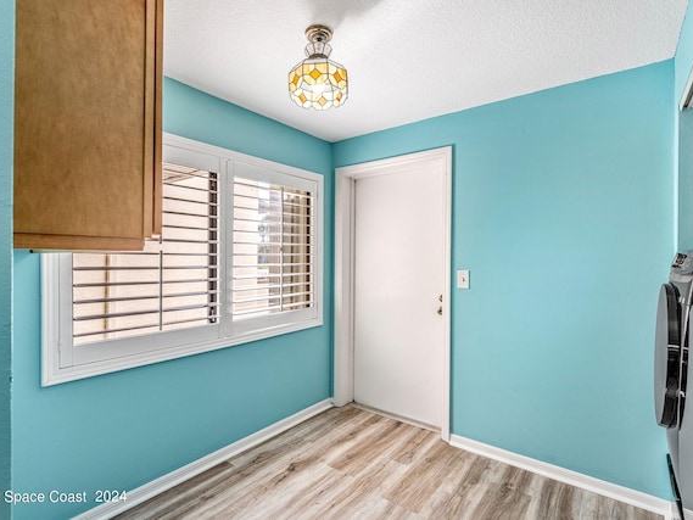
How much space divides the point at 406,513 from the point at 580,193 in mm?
1989

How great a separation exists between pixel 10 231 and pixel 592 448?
2.65 metres

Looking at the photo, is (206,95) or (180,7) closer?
(180,7)

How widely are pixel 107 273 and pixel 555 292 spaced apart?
8.05ft

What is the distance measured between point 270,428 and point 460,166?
2.30m

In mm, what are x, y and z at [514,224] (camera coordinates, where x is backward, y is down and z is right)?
(-2303, -224, 1063)

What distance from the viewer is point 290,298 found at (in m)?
2.85

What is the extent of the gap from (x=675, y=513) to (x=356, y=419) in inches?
79.8

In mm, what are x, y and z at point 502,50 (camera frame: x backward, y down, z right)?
(-1776, -1023, 760)

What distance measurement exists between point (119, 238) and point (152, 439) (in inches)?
65.0

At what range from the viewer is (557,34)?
165cm

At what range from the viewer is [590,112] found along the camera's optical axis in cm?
206

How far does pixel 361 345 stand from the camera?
10.5 feet

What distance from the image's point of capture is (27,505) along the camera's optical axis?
1590mm

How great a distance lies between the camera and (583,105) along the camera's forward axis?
2.07 meters

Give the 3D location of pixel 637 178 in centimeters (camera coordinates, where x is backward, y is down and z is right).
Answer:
(-193, -43, 154)

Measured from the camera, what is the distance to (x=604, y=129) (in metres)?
2.02

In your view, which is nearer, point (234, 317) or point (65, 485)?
point (65, 485)

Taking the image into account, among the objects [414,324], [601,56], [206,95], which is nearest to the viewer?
[601,56]

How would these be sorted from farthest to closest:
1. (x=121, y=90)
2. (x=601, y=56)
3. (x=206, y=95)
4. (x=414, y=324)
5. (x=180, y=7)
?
1. (x=414, y=324)
2. (x=206, y=95)
3. (x=601, y=56)
4. (x=180, y=7)
5. (x=121, y=90)

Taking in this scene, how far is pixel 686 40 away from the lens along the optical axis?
1.52 m

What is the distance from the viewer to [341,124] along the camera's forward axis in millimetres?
2777

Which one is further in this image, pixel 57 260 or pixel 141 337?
pixel 141 337
